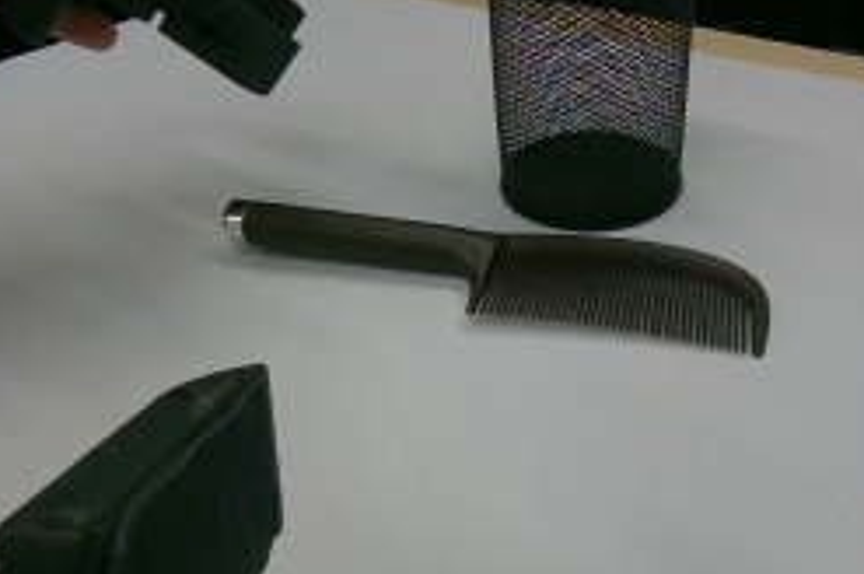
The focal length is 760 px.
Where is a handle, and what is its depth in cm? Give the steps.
Pixel: (302, 232)
Edge pixels: (224, 218), (490, 260)
Apparent span = √((490 − 224)² + (260 − 218)²) = 269 px
True span ≈ 11.1 cm
Distance = focal length × true span ÷ apparent span = 760 × 11.1 ÷ 269 = 31.4 cm
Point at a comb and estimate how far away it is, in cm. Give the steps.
Pixel: (589, 281)
Edge pixels: (226, 229), (766, 308)
Apparent span = √((766 − 226)² + (308 − 229)²) = 546 px
True span ≈ 21.4 cm
Distance = focal length × true span ÷ apparent span = 760 × 21.4 ÷ 546 = 29.8 cm
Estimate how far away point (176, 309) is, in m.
0.29
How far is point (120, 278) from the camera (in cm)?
31.0
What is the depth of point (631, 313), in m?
0.28
